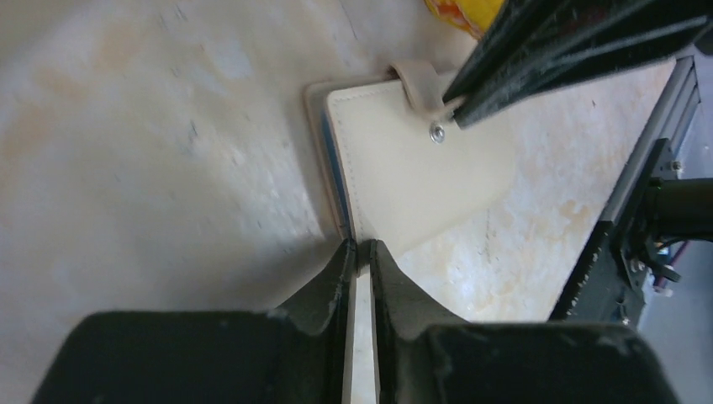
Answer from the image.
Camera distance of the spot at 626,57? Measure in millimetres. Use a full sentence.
Seen from the camera, the spot at 626,57 lies at a depth of 126mm.
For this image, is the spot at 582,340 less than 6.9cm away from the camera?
Yes.
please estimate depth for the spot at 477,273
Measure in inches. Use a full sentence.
The spot at 477,273 has a depth from the camera of 8.3in.
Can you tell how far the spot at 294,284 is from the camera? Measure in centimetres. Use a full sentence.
Measured from the camera, the spot at 294,284 is 9.5cm away.
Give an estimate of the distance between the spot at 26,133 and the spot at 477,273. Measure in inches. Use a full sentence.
The distance separating the spot at 26,133 and the spot at 477,273 is roughly 8.0in.
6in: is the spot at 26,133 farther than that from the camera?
No.
